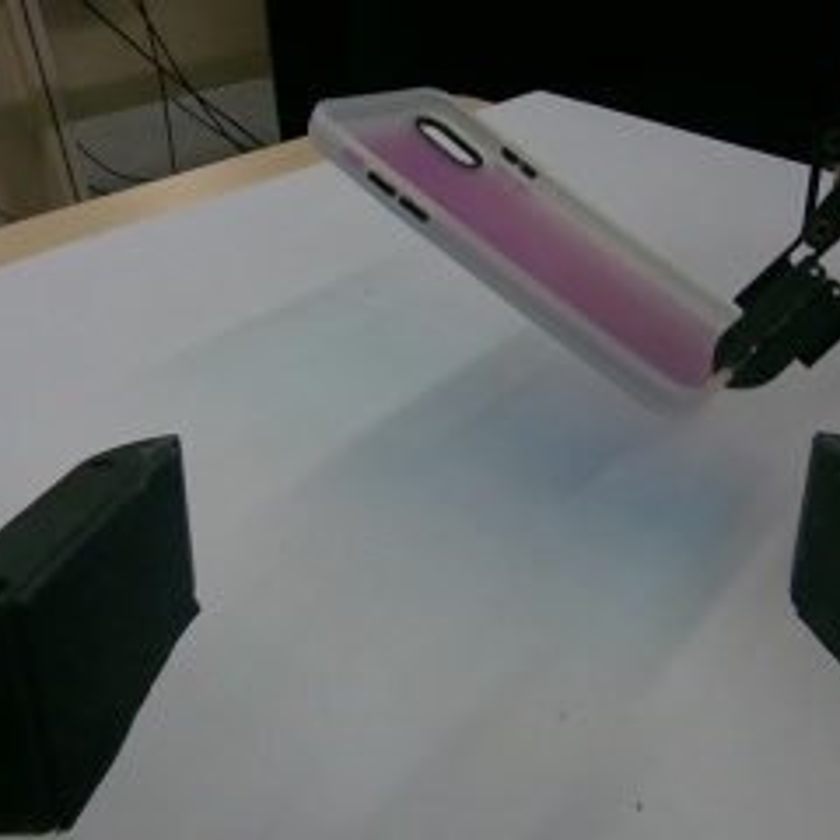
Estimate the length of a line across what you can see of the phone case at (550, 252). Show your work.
True size ≈ 14.8 cm
Edges: (344, 98), (720, 379)
Size in the image = sqrt((720 - 344)^2 + (379 - 98)^2) = 469 px
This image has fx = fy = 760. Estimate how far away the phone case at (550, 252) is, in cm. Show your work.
Depth = focal length * true size / size in the image = 760 * 14.8 / 469 = 24.0 cm
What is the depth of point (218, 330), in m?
0.36
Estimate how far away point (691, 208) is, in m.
0.47
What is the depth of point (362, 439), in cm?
30.1
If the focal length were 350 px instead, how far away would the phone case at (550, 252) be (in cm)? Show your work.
Depth = focal length * true size / size in the image = 350 * 14.8 / 469 = 11.0 cm
